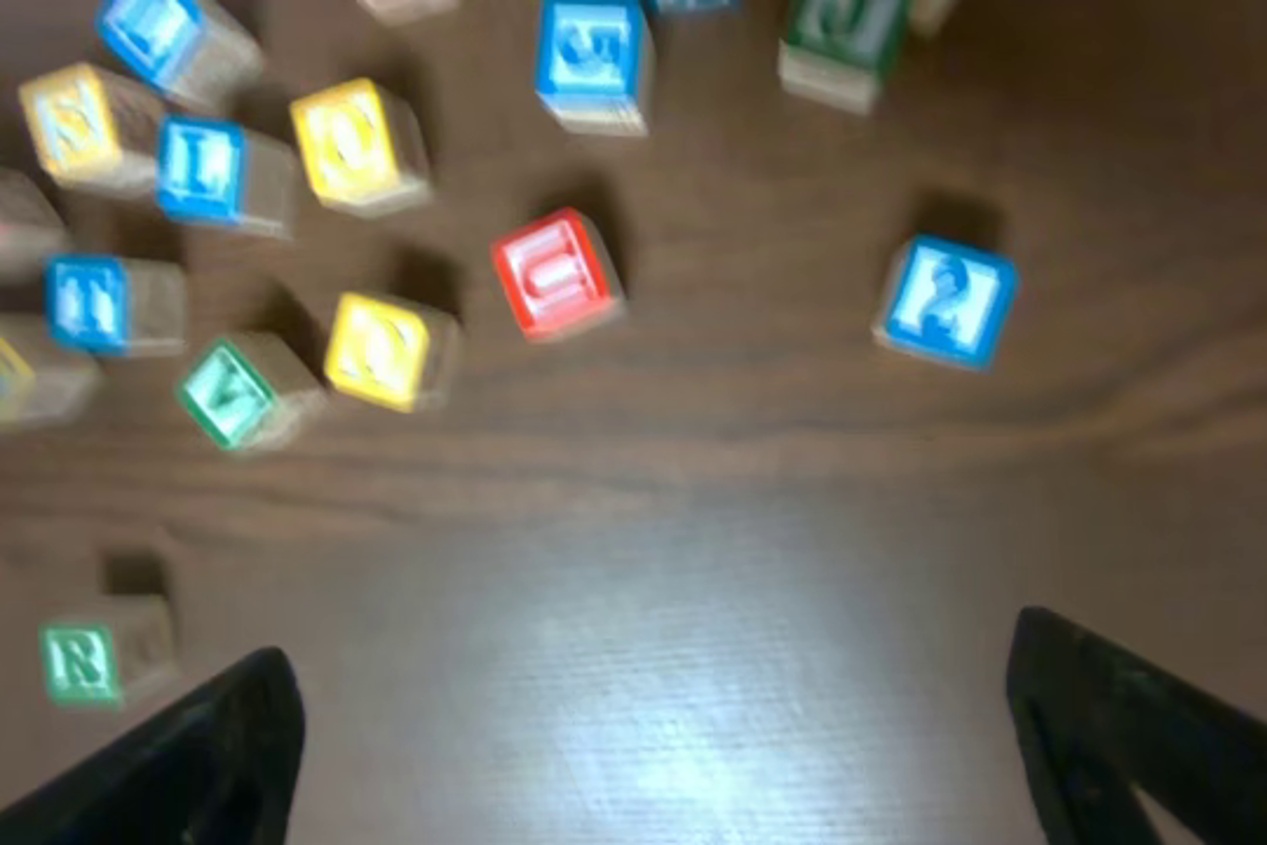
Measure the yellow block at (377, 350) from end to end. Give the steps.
Real size ≈ 3.2 cm
Edge pixels: (364, 398), (391, 305)
Size in the image = √((391 − 364)² + (398 − 305)²) = 97 px
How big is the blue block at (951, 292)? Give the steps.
Real size ≈ 3.2 cm
Edge pixels: (929, 357), (966, 250)
Size in the image = √((966 − 929)² + (357 − 250)²) = 113 px
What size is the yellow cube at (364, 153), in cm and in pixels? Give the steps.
Real size ≈ 4.4 cm
Edge pixels: (345, 83), (380, 212)
Size in the image = √((380 − 345)² + (212 − 83)²) = 134 px
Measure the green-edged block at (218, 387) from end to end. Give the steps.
Real size ≈ 3.1 cm
Edge pixels: (195, 364), (257, 426)
Size in the image = √((257 − 195)² + (426 − 364)²) = 88 px
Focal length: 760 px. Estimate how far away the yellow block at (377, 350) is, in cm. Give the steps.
Depth = focal length × real size / size in the image = 760 × 3.2 / 97 = 25.1 cm
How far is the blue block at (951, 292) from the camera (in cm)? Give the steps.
Depth = focal length × real size / size in the image = 760 × 3.2 / 113 = 21.5 cm
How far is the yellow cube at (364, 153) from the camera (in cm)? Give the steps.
Depth = focal length × real size / size in the image = 760 × 4.4 / 134 = 25.0 cm
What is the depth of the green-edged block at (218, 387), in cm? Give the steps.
Depth = focal length × real size / size in the image = 760 × 3.1 / 88 = 26.8 cm
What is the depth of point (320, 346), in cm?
28.4
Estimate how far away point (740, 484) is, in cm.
26.4
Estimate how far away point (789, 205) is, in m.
0.250
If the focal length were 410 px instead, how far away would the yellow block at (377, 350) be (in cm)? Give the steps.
Depth = focal length × real size / size in the image = 410 × 3.2 / 97 = 13.5 cm
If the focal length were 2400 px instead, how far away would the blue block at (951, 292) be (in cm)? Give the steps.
Depth = focal length × real size / size in the image = 2400 × 3.2 / 113 = 68.0 cm
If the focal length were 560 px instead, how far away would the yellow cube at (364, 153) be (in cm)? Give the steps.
Depth = focal length × real size / size in the image = 560 × 4.4 / 134 = 18.4 cm
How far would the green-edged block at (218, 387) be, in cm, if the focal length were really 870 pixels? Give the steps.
Depth = focal length × real size / size in the image = 870 × 3.1 / 88 = 30.6 cm
